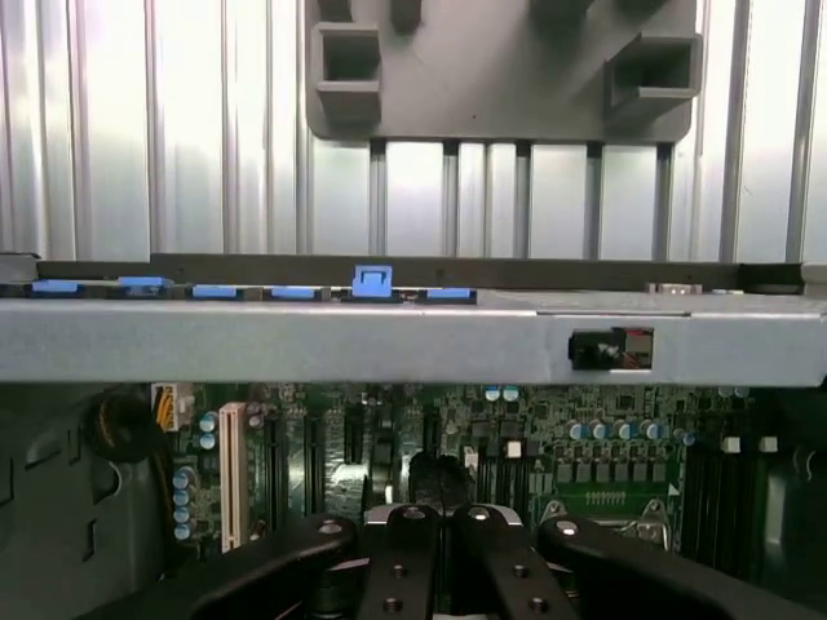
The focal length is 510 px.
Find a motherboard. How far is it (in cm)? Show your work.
Location: (596, 452)
Opposite edges: (176, 470), (685, 470)
Size in the image = 685 - 176 = 509 px
Real size ~ 27.3 cm
Depth = focal length * real size / size in the image = 510 * 27.3 / 509 = 27.4 cm
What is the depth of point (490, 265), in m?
0.27
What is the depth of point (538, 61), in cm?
27.1
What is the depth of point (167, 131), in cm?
27.1
